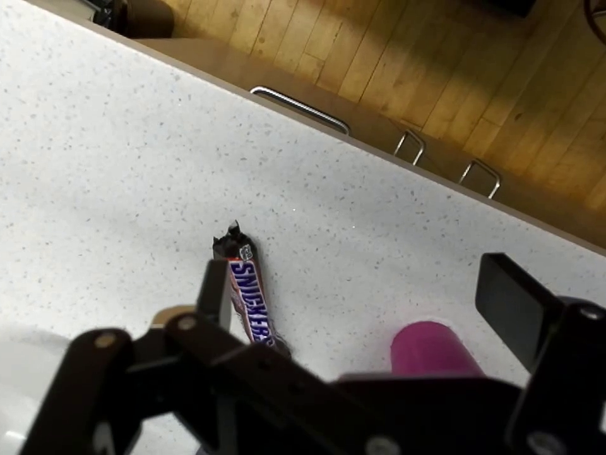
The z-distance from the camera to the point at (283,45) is 118.8 cm.
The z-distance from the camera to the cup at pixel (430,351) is 35.3 cm.
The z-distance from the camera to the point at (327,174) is 33.6 cm.
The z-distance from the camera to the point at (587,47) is 117.4 cm.
